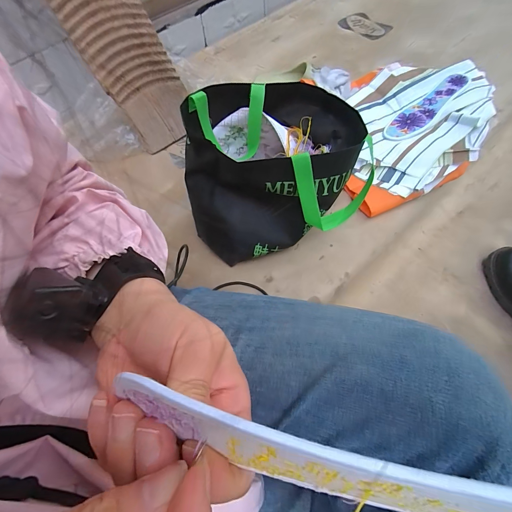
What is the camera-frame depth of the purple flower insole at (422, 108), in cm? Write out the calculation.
Edges: (388, 139), (468, 78)
Physical size across the view ≈ 22.4 cm
Apparent size = √((468 − 388)² + (139 − 78)²) = 101 px
Focal length ≈ 290 px
Depth = focal length × physical size ÷ apparent size = 290 × 22.4 ÷ 101 = 64.3 cm
